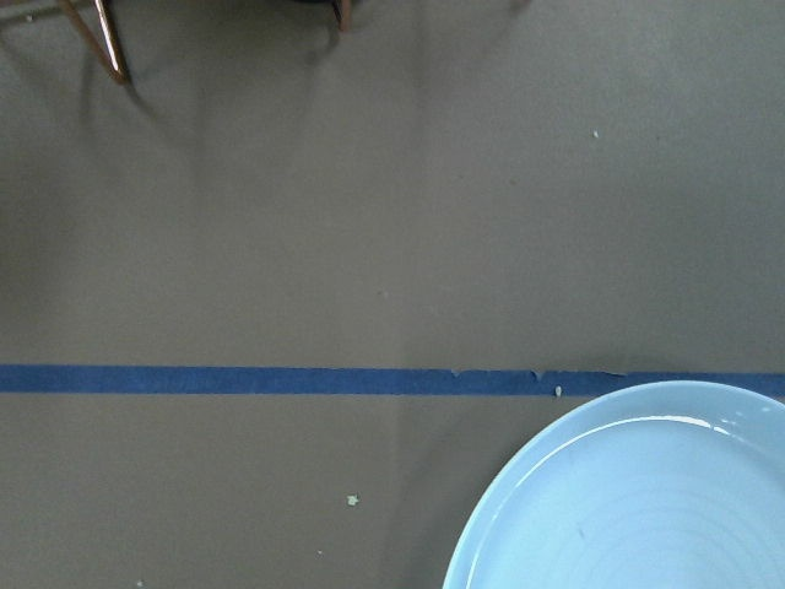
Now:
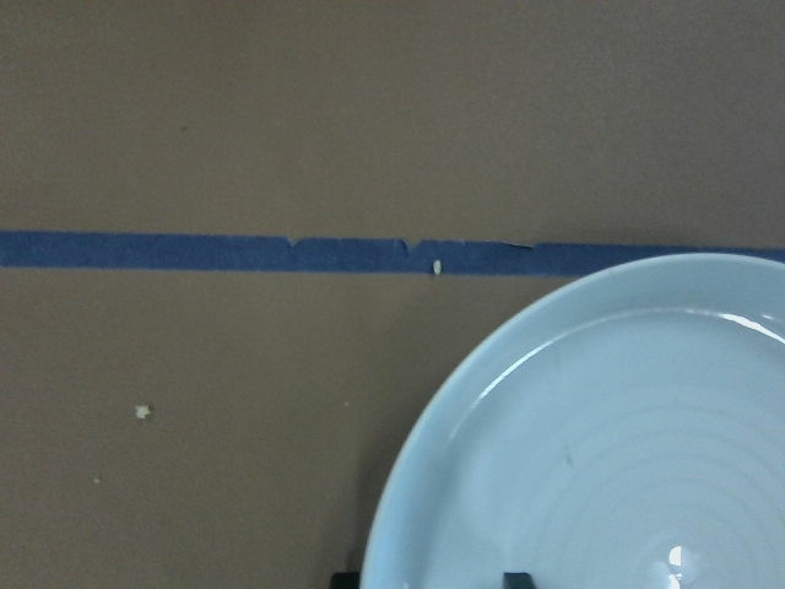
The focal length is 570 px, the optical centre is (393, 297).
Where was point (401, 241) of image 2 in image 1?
[532, 371]
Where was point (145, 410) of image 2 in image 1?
[354, 499]
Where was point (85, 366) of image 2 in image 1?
[311, 466]
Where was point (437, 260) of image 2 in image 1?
[558, 386]
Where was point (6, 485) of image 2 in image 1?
[255, 556]
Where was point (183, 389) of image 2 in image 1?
[380, 483]
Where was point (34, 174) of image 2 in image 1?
[276, 326]
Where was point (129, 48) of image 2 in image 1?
[340, 235]
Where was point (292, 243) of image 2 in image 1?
[455, 374]
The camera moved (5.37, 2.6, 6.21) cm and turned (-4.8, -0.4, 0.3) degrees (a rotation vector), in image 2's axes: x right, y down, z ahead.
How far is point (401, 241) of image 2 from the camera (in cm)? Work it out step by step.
In image 1: (532, 371)
Lens distortion: small
Without the rotation = (532, 371) rotated by (4.8, 0.4, -0.3) degrees = (535, 322)
Parallax in x = 535 - 401 = 134 px
Pixels from centre = 535 - 393 = 142 px
Depth = (focal length · move right - pixels from centre · move ahead) / parallax = (570 · 5.37 - 142 · 6.21) / 134 = (3060.9 - 881.82) / 134 = 2179.08 / 134 = 16.3 cm
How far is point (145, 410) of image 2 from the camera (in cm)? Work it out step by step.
In image 1: (354, 499)
Lens distortion: small
Without the rotation = (354, 499) rotated by (4.8, 0.4, -0.3) degrees = (360, 447)
Parallax in x = 360 - 145 = 215 px
Pixels from centre = 360 - 393 = -33 px
Depth = (focal length · move right - pixels from centre · move ahead) / parallax = (570 · 5.37 - (-33) · 6.21) / 215 = (3060.9 - (-204.93)) / 215 = 3265.83 / 215 = 15.2 cm
